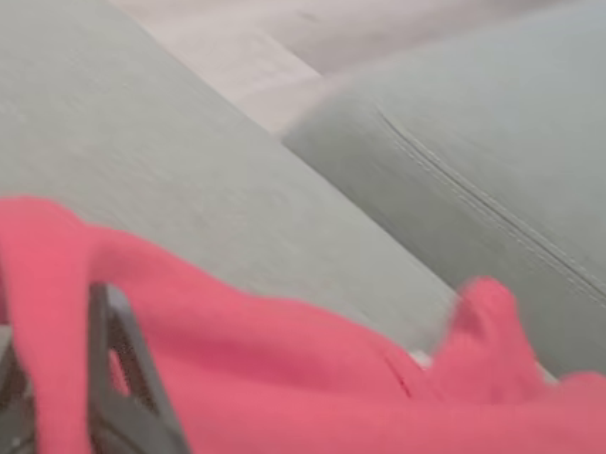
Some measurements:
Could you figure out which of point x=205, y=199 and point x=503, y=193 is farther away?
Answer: point x=503, y=193
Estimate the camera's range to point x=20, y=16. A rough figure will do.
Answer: 13 inches
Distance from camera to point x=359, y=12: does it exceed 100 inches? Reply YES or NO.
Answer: NO
